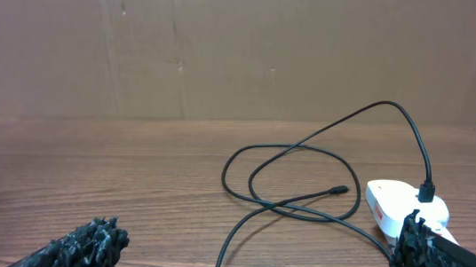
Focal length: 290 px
Question: If the end effector travels 10 cm straight along where it's pointed, does it stop short of the connector at 426,192? (Y/N)
Answer: Y

Question: How big is the sideways gap from the hand to the connector at 426,192, and which way?
Answer: 17.2 cm right

